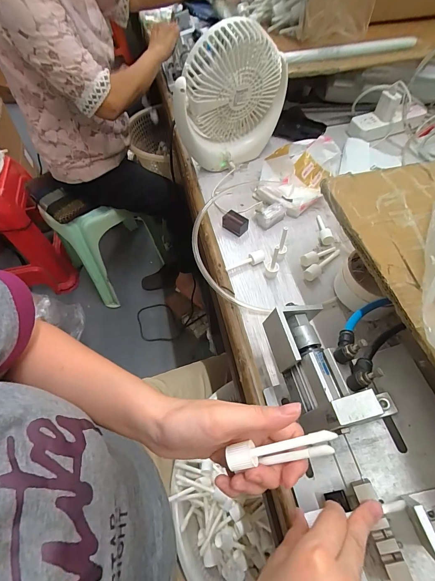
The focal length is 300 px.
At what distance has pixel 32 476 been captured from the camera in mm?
178

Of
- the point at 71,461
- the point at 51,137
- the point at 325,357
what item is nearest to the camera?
the point at 71,461

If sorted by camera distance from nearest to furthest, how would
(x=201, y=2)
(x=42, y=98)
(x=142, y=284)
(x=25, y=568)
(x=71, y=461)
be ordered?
1. (x=25, y=568)
2. (x=71, y=461)
3. (x=42, y=98)
4. (x=201, y=2)
5. (x=142, y=284)

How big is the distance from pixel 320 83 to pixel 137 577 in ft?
3.080

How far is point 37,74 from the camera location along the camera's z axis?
0.630 m

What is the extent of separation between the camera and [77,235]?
3.159 feet

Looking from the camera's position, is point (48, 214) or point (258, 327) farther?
point (48, 214)

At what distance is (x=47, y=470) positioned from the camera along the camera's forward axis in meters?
0.190

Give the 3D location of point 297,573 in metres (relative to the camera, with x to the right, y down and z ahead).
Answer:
(0.047, 0.168, 0.177)

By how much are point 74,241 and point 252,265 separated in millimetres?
753

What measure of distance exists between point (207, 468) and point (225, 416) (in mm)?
334

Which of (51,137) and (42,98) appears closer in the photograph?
(42,98)

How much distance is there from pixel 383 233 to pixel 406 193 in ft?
0.236

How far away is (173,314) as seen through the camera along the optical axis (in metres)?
1.214

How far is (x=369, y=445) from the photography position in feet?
0.957

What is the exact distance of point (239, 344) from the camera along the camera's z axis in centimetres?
38.8

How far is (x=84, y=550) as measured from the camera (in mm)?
186

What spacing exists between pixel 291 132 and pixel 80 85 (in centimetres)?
44.5

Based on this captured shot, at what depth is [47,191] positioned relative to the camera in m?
0.965

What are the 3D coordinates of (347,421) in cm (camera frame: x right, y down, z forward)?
(10.9, 10.9, 24.9)

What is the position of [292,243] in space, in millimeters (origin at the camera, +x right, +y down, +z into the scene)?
(123, -78, 491)

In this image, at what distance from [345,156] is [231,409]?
59.1cm

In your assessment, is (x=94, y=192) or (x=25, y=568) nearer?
(x=25, y=568)
